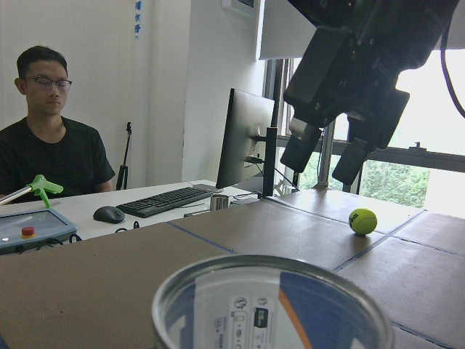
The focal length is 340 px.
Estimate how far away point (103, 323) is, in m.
0.424
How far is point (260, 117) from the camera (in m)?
1.337
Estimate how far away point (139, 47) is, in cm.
253.4
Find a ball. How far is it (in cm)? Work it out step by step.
Location: (362, 218)
Opposite edges: (349, 221), (376, 221)
Size in pixels = 376 - 349 = 27 px
True size ≈ 6.4 cm
Distance from the camera = focal length * true size / size in pixels = 340 * 6.4 / 27 = 80.6 cm
